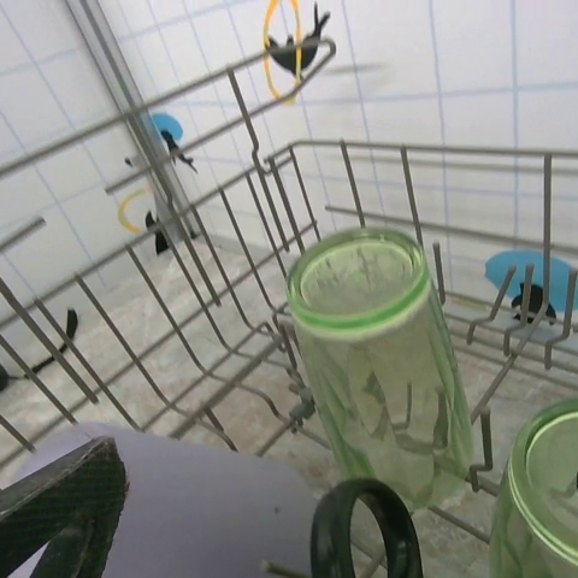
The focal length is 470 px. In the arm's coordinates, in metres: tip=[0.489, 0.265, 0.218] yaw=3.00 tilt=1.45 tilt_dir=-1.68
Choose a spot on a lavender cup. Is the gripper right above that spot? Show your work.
Lavender cup: pixel (180, 506)
Going straight down, the gripper lands: below the picture
Gap right in the picture ~ -0.083 m
Gap up in the picture ~ 0.042 m
Picture right, in the arm's axes = (cos(yaw), sin(yaw)) = (cos(3.00), sin(3.00)) = (-0.990, 0.141)
Picture up, in the arm's axes = (-sin(yaw), cos(yaw)) = (-0.141, -0.990)
Move = gap right * picture right + gap up * picture up = -0.083 * (-0.990, 0.141) + 0.042 * (-0.141, -0.990) = (0.076, -0.053) m
Goal = tip + move = (0.489, 0.265) + (0.076, -0.053) = (0.565, 0.212) m
Length of the move = sqrt(0.076**2 + (-0.053)**2) = 0.093 m
Lined up (within 0.02 m)? 0.093 >= 0.02, so no
